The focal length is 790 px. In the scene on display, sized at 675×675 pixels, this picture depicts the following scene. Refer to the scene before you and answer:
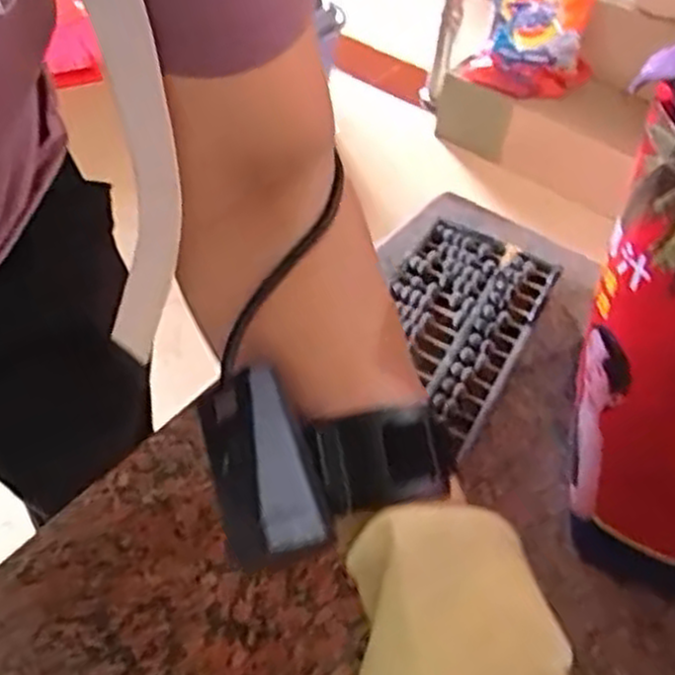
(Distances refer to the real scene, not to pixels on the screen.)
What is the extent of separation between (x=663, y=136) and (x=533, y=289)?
34.7 cm

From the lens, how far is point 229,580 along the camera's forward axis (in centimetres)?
53.0

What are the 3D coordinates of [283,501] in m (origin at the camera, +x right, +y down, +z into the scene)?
(-0.018, 0.055, 0.268)

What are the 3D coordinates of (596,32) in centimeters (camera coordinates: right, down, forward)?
(61.7, -72.8, 184.5)

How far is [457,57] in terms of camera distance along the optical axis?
194.1 centimetres

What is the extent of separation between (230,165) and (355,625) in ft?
1.09

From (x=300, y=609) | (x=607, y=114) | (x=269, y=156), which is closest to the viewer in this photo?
(x=269, y=156)

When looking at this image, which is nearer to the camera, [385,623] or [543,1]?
[385,623]

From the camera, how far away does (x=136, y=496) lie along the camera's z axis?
0.58 m

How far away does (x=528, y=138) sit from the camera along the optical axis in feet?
6.10

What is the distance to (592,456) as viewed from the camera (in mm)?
517

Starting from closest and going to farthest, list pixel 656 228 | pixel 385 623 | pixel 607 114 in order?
pixel 385 623 → pixel 656 228 → pixel 607 114

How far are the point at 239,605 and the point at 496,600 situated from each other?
28.4 cm

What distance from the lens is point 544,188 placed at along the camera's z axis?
184.6 cm

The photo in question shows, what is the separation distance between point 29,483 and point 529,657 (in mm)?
524

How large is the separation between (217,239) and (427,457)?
0.12 metres

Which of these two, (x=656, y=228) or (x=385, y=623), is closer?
(x=385, y=623)

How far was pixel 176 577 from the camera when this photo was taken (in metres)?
0.54

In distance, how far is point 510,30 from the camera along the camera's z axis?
1817 mm

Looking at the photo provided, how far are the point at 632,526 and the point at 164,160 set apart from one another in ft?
1.28

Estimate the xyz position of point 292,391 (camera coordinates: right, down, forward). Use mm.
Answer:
(-17, 20, 297)

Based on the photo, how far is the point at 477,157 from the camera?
1.96 m

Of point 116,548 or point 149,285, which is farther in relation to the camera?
point 116,548
